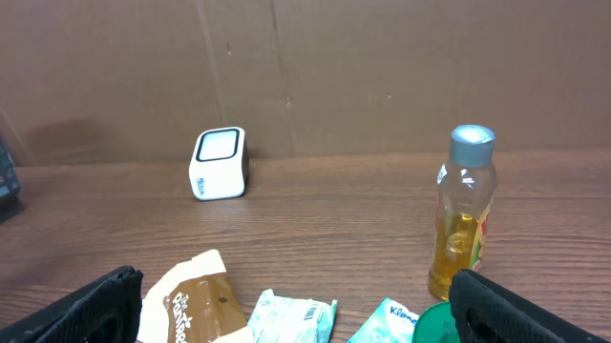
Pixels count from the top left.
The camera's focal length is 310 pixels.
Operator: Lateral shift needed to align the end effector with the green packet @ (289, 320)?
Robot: 0.012 metres left to line up with the green packet @ (289, 320).
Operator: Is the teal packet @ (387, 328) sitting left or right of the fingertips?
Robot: Right, that's it.
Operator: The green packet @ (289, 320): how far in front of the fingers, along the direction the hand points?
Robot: Something like 0.120 metres.
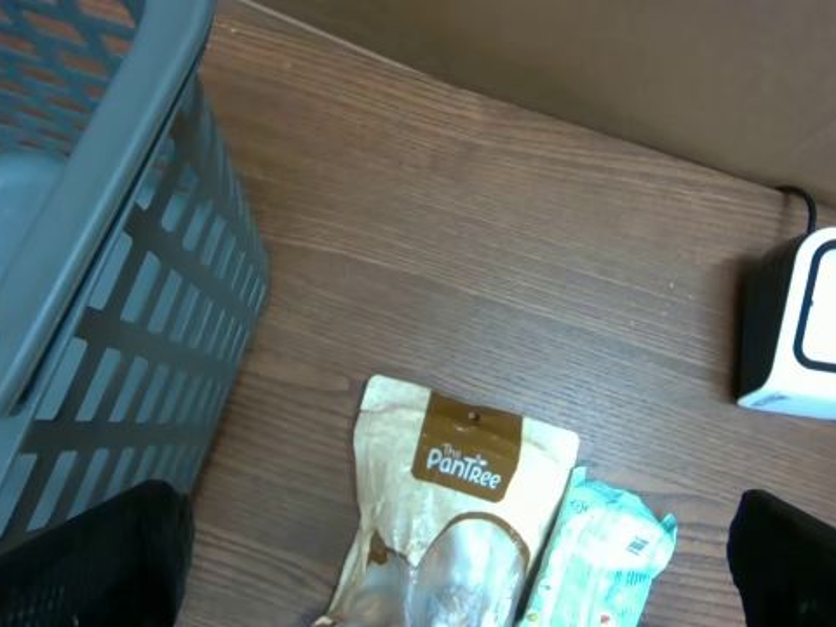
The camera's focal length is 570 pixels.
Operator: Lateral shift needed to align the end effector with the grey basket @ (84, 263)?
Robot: 0.098 metres left to line up with the grey basket.
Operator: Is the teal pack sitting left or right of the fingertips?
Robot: Right, that's it.
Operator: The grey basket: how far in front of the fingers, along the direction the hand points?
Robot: Something like 0.069 metres.
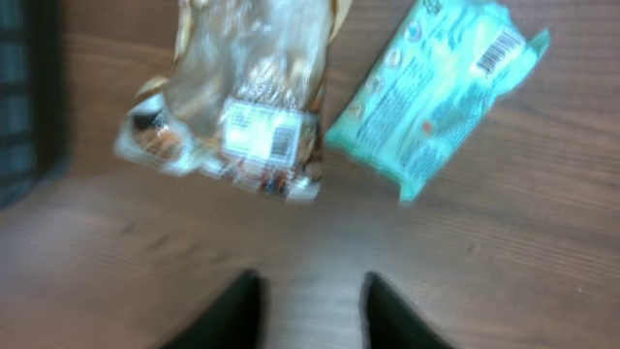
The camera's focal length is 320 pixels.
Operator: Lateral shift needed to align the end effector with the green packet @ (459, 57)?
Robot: 0.089 metres right to line up with the green packet.
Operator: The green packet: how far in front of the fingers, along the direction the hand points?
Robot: Something like 0.128 metres.
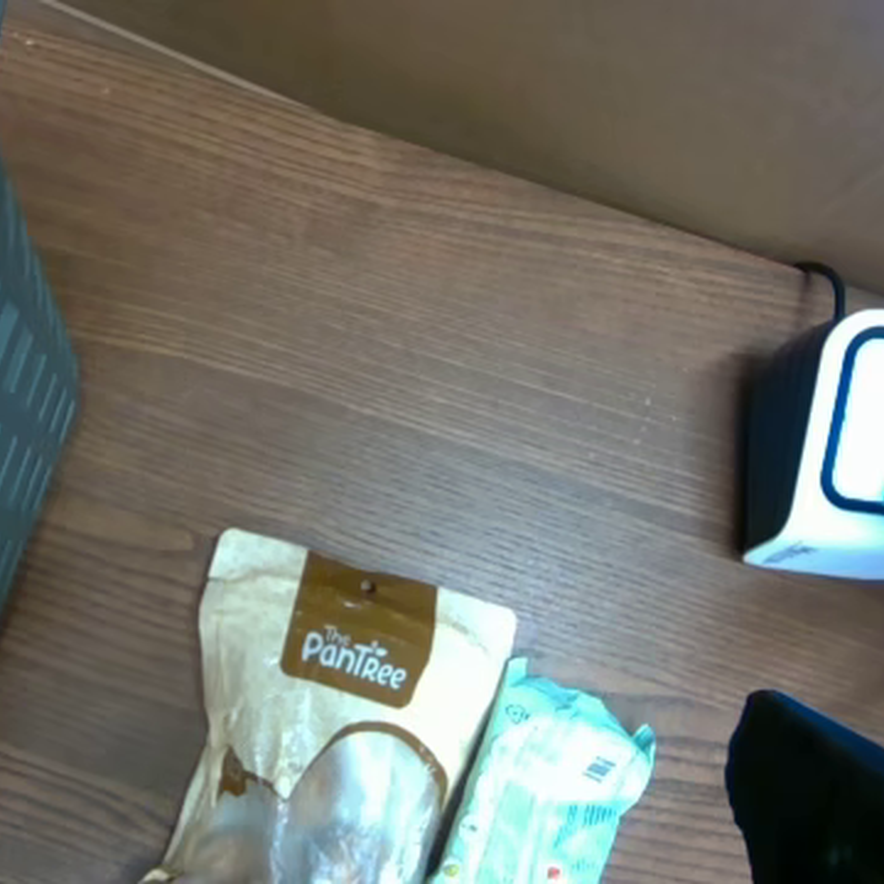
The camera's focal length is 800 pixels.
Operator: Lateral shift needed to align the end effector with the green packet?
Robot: 0.103 metres right to line up with the green packet.
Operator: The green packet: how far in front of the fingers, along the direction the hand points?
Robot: Something like 0.198 metres.
